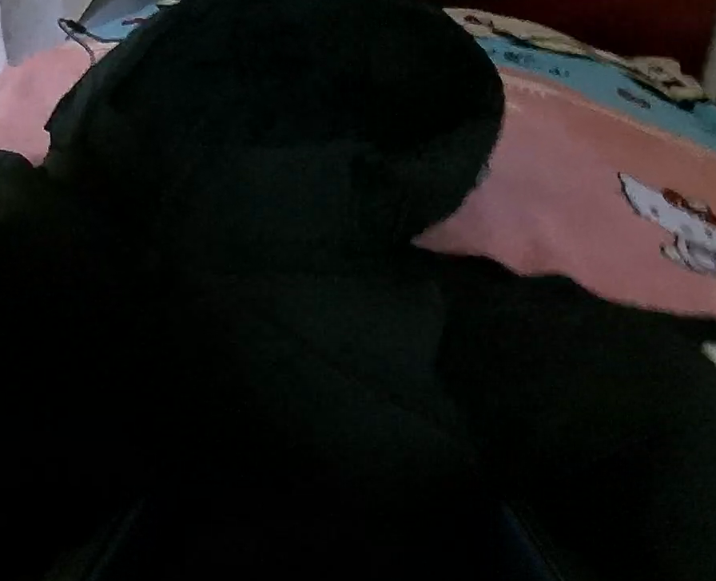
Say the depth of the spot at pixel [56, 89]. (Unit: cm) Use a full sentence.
From the lens, the spot at pixel [56, 89] is about 51.3 cm away.
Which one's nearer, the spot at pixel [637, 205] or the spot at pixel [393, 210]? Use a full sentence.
Of the spot at pixel [637, 205] and the spot at pixel [393, 210], the lower depth value goes to the spot at pixel [393, 210].
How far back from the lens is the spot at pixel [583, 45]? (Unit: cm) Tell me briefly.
The depth of the spot at pixel [583, 45] is 101.0 cm.
